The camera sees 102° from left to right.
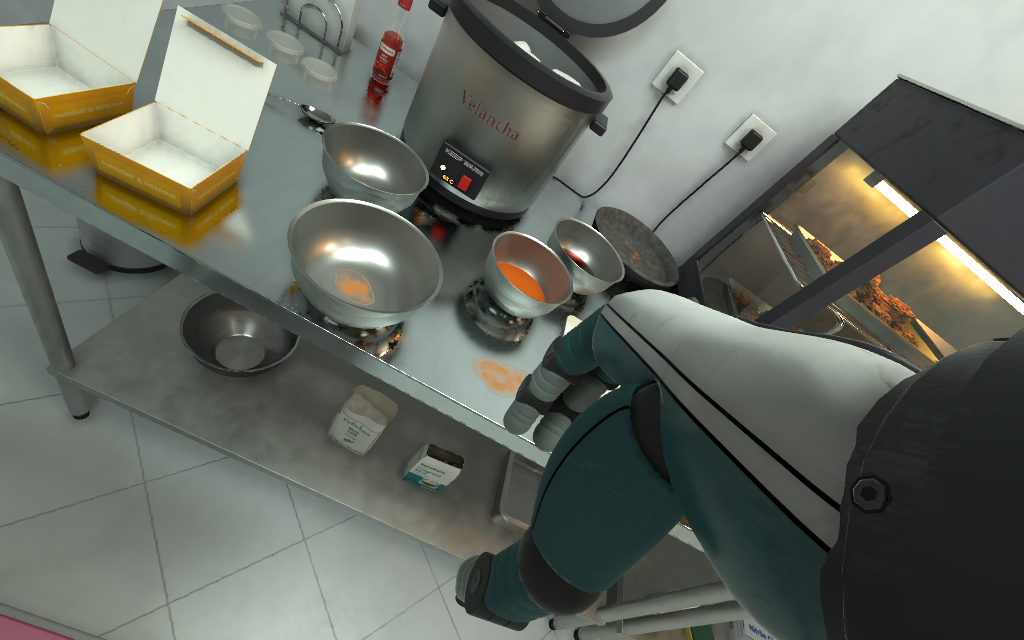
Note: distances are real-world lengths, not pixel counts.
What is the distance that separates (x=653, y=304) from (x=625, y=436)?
0.042 metres

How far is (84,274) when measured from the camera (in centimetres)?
128.4

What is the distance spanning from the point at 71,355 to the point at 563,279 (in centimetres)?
107.0

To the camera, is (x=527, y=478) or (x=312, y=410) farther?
(x=527, y=478)

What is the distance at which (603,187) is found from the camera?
120.2cm

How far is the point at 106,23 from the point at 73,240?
120.5cm

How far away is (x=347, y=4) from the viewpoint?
90.6 centimetres

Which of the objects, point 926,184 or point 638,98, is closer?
point 926,184

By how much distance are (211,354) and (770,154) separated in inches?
60.11

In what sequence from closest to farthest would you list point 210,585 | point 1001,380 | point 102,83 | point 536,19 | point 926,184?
1. point 1001,380
2. point 102,83
3. point 926,184
4. point 536,19
5. point 210,585

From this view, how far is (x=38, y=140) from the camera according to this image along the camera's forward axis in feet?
1.582

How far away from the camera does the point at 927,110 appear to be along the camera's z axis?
72.4cm

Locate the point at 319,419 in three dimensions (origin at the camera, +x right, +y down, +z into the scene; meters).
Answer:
(-0.527, 0.272, 1.142)

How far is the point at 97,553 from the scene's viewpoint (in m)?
0.959

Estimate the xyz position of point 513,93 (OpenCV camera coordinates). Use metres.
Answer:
(0.002, -0.372, 0.686)

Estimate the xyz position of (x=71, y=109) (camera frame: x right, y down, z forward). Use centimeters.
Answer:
(-52.0, -24.9, 49.3)

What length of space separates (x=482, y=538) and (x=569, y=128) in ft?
3.510

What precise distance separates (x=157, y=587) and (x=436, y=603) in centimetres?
69.8

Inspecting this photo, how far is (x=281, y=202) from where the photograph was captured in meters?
0.615

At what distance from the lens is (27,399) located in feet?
3.448

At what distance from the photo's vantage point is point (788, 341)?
0.070m

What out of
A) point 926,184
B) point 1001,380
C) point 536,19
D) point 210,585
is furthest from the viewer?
point 210,585

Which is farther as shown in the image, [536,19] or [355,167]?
[536,19]
